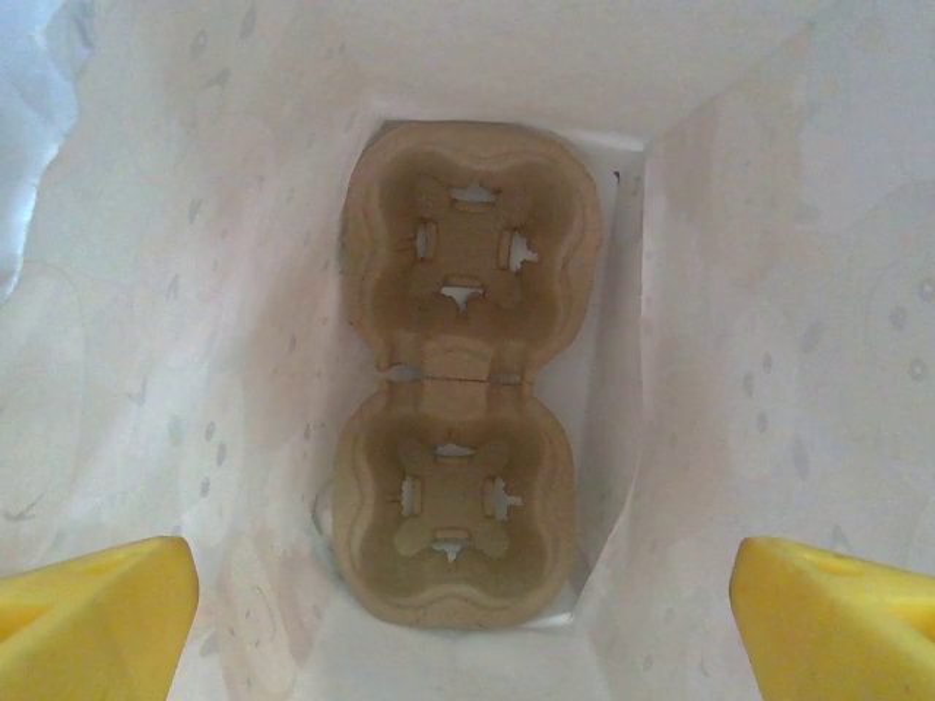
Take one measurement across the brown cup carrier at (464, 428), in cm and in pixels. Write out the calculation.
True span: about 21.0 cm
Opposite edges: (457, 627), (477, 124)
Apparent span = sqrt((477 - 457)^2 + (627 - 124)^2) = 503 px
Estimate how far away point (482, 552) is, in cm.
28.2
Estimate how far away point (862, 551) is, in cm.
11.4
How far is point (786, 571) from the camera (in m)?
0.08
